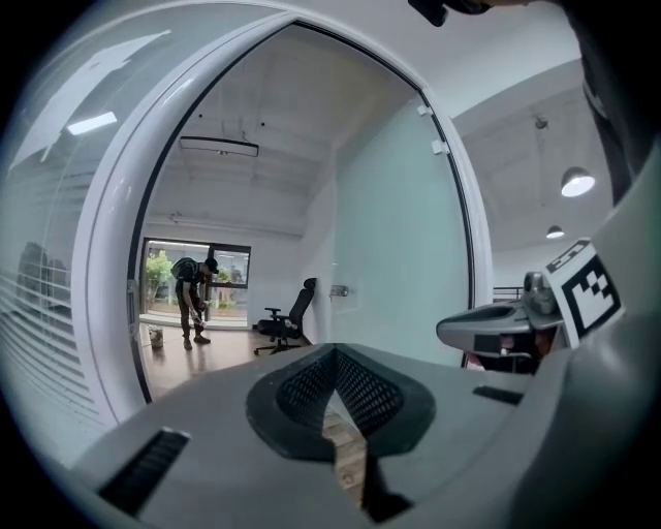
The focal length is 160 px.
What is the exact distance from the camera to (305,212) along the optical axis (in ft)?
11.264

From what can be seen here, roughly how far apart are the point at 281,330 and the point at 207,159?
3641 mm

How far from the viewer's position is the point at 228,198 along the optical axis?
291.3cm

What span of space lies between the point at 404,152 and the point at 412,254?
0.625m

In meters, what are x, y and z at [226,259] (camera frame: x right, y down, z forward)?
(-2.428, -0.128, 3.200)

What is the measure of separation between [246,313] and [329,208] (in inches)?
110.32

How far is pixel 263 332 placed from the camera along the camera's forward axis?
1813 millimetres

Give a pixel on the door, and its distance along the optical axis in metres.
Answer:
[398,259], 0.803 metres

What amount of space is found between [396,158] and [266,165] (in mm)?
2998

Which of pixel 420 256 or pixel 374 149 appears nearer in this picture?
pixel 420 256

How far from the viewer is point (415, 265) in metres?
0.710

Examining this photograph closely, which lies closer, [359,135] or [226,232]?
[359,135]

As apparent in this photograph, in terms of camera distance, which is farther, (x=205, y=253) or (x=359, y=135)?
(x=205, y=253)

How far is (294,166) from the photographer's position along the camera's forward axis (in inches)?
113.30

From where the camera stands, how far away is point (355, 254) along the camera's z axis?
3.601 ft

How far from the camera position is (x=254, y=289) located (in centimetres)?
317.7

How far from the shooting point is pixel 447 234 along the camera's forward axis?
0.574 m

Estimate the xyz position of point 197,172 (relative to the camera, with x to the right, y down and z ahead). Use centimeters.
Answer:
(-300.5, -209.7, 253.3)
